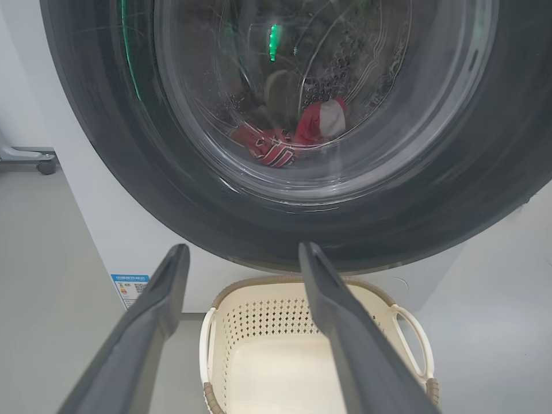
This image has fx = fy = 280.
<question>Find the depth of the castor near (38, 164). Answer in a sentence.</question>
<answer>Relative to the camera, the castor near (38, 164) sits at a depth of 82.0 centimeters.</answer>
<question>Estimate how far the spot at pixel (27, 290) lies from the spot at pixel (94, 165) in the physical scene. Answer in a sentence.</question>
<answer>The spot at pixel (27, 290) lies at a distance from the spot at pixel (94, 165) of about 42.6 centimeters.</answer>
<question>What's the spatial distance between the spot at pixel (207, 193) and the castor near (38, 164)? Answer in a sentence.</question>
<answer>Measured point to point, the spot at pixel (207, 193) and the castor near (38, 164) are 87.4 centimeters apart.</answer>
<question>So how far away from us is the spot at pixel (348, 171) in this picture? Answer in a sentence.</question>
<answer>The photo places the spot at pixel (348, 171) at a depth of 36.2 centimeters.</answer>
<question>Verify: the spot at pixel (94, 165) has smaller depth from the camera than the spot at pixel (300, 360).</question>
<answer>Yes</answer>
